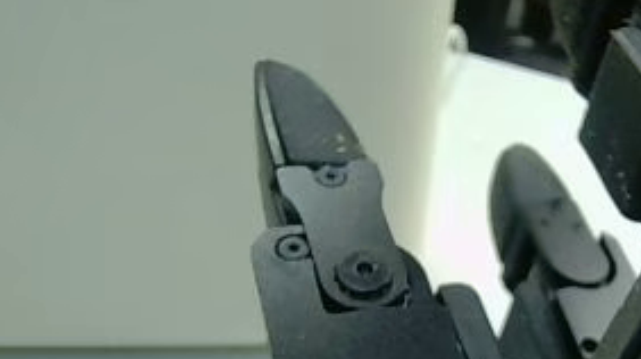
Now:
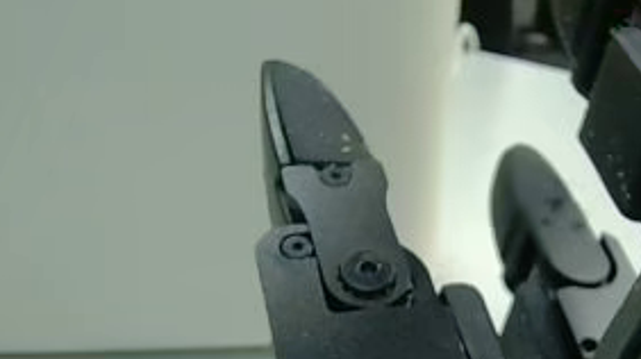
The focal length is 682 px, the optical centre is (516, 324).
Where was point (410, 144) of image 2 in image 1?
[399, 147]
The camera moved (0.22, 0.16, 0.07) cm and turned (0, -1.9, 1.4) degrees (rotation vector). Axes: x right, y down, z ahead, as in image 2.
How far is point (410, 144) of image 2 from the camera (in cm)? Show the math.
Same point in image 1: (399, 147)
Lens distortion: small
Corrected for the turn = (399, 147) rotated by (0, 1.9, -1.4) degrees = (418, 151)
Parallax in x = 418 − 410 = 8 px, too small to triangulate
Depth ≈ 19.0 cm
